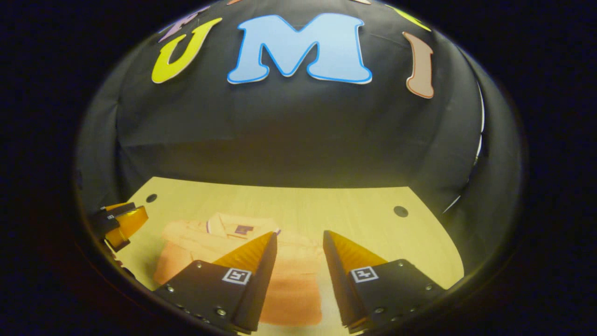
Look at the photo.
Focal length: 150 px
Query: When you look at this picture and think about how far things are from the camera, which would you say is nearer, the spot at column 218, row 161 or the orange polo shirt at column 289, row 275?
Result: The orange polo shirt at column 289, row 275.
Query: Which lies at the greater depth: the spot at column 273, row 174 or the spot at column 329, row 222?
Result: The spot at column 273, row 174.
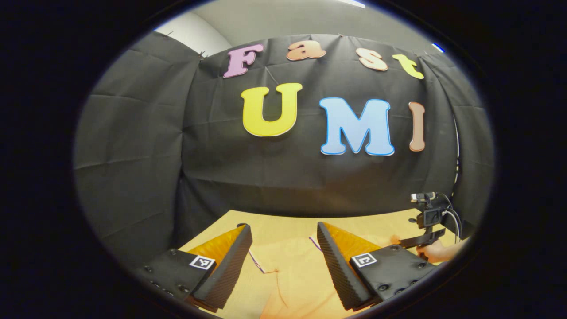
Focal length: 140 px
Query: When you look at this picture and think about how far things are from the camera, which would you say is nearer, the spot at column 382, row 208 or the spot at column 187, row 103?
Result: The spot at column 382, row 208.
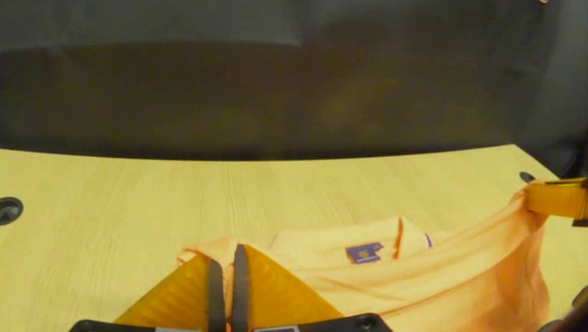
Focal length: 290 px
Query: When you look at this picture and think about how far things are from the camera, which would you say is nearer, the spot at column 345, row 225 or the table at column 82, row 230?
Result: The table at column 82, row 230.
